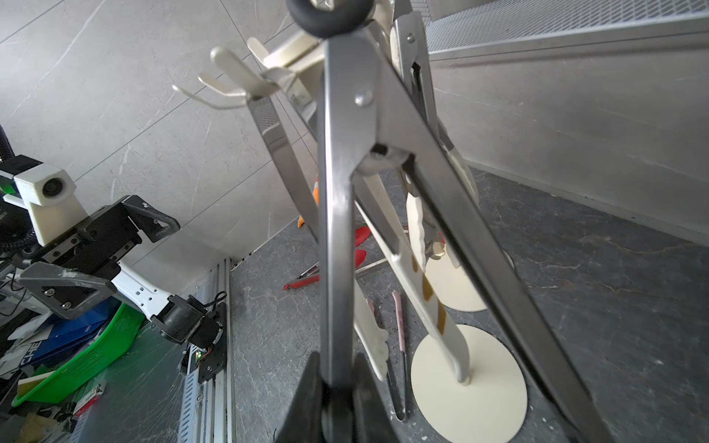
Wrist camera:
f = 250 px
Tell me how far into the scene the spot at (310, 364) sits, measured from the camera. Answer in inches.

3.3 in

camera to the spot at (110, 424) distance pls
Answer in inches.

23.9 in

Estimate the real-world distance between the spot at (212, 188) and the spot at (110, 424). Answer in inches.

24.0 in

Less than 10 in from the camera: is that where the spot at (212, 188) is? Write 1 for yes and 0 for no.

0

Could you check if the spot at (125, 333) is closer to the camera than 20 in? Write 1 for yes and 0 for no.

0

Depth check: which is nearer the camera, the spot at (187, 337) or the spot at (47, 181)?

The spot at (47, 181)

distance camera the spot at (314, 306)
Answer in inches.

21.5 in

